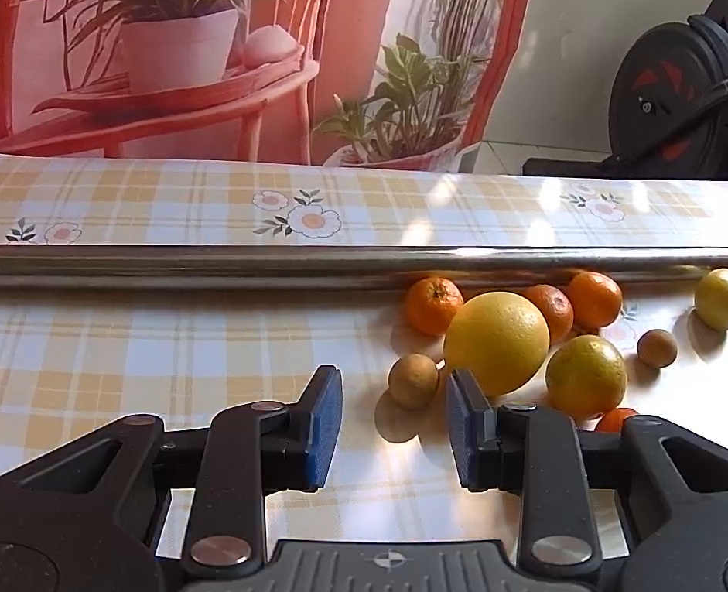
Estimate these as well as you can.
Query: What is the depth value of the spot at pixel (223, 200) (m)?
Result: About 0.413 m from the camera.
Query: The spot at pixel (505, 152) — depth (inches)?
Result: 60.9 in, roughly.
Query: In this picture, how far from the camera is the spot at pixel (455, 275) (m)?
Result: The depth is 0.362 m.
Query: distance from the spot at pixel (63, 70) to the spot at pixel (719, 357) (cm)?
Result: Roughly 61.5 cm.
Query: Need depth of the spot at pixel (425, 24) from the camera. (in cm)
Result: About 80.6 cm from the camera.
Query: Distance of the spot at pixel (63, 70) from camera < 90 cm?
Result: yes
